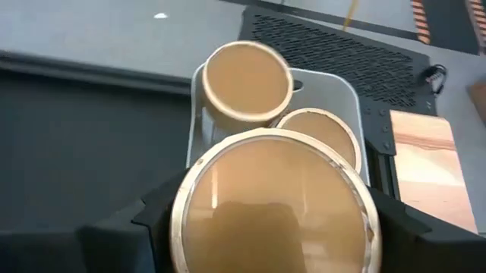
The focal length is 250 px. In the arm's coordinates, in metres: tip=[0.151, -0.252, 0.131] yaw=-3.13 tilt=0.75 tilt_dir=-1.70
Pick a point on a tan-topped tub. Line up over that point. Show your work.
Tan-topped tub: at (273, 205)
Where the gripper would land: (267, 179)
Offset right in the image ≈ -0.004 m
Offset up in the image ≈ -0.014 m
Image right, in the arm's axes = (cos(yaw), sin(yaw)) = (cos(-3.13), sin(-3.13)) = (-1.000, -0.012)
Image up, in the arm's axes = (-sin(yaw), cos(yaw)) = (0.012, -1.000)
Move = offset right × image right + offset up × image up = -0.004 × (-1.000, -0.012) + (-0.014) × (0.012, -1.000) = (0.004, 0.014) m
New position = tip + move = (0.151, -0.252) + (0.004, 0.014) = (0.155, -0.238) m
Length of the move = √(0.004² + 0.014²) = 0.015 m
Lined up to begin with (within 0.02 m)? 0.015 < 0.02, so yes
